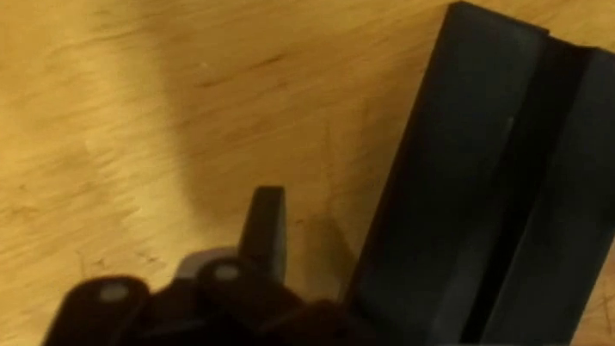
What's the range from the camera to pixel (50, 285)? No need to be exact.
approximately 20 centimetres
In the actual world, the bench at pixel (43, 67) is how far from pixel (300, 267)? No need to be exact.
approximately 10 centimetres
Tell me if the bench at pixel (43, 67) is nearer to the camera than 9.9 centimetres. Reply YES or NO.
NO
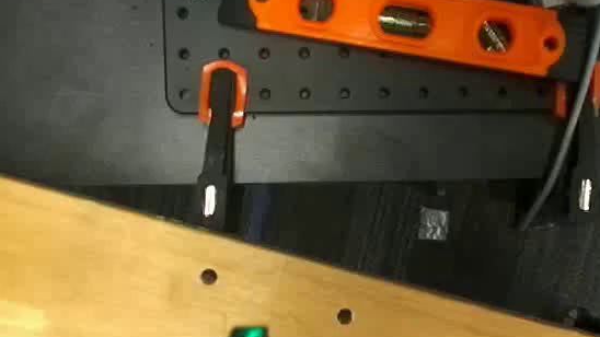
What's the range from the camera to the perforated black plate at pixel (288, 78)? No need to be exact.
approximately 53 centimetres
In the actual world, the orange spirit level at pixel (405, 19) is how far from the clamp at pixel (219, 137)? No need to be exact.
approximately 14 centimetres
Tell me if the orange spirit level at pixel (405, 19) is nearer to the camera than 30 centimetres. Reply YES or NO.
NO
